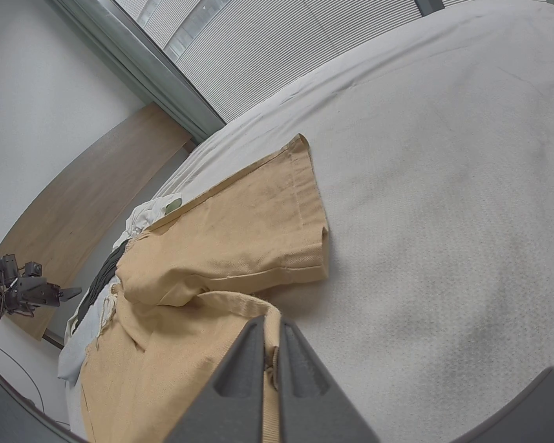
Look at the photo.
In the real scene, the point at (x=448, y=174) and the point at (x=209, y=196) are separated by three hundred forty-eight millimetres, point to point.
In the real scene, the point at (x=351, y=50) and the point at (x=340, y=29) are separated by two hundred thirty-six millimetres, point to point.
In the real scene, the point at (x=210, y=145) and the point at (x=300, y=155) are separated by eight hundred thirty millimetres, point to point.
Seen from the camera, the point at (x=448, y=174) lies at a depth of one hundred nine millimetres.
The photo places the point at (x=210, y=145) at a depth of nine hundred forty millimetres.
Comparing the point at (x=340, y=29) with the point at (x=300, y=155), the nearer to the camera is the point at (x=300, y=155).
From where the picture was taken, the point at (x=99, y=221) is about eight hundred two millimetres away.
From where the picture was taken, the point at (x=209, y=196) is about three hundred sixty-two millimetres away.
